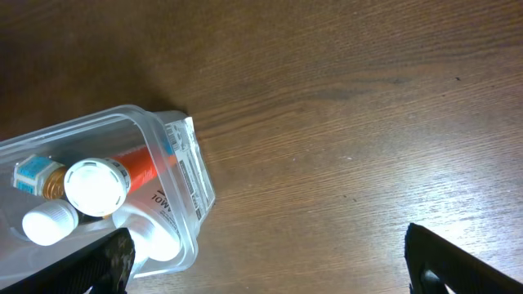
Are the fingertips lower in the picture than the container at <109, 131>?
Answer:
Yes.
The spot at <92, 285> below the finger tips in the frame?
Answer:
Yes.
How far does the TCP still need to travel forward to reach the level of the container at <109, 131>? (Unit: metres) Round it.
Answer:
Something like 0.20 m.
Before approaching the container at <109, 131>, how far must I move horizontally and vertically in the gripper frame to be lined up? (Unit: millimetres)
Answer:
It's 170 mm left and 38 mm down.
